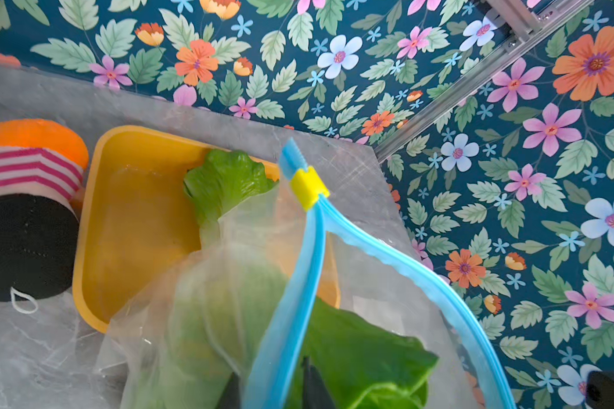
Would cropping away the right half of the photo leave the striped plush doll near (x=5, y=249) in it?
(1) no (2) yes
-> (2) yes
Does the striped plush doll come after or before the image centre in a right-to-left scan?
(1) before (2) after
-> (2) after
